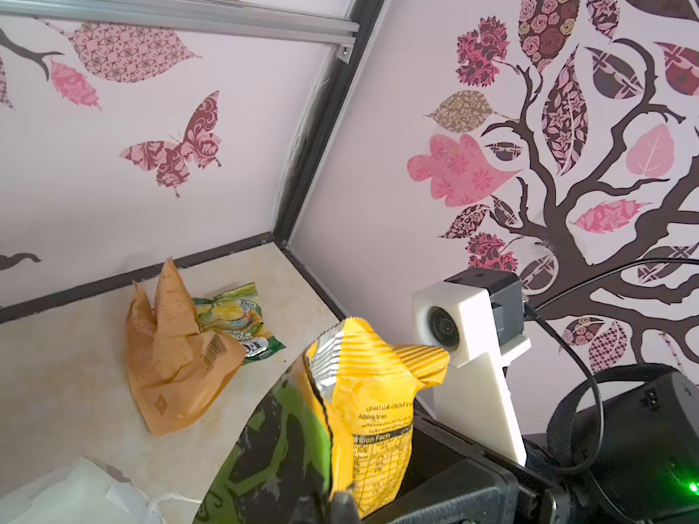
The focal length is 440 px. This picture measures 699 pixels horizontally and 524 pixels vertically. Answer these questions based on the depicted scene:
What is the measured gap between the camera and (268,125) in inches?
31.57

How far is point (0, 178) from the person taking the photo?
52.3 cm

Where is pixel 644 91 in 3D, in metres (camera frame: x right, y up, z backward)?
(0.344, 0.187, -0.543)

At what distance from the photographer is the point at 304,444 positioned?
9.7cm

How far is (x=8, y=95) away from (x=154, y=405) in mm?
397

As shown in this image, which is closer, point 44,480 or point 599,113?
point 44,480

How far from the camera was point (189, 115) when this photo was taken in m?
0.668

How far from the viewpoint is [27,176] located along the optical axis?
546mm

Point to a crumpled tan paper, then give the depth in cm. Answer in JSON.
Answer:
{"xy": [171, 364], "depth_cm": 59.4}

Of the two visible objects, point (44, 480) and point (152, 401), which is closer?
point (44, 480)

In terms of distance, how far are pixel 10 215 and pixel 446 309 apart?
628mm

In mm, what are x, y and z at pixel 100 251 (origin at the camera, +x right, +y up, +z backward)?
(-420, 17, -705)

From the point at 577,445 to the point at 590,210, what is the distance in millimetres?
447

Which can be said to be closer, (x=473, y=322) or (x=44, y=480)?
(x=473, y=322)

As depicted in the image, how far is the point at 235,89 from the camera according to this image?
0.698 m

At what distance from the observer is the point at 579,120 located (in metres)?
0.592

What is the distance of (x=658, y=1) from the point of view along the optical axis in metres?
0.519

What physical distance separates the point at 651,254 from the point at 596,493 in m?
0.442
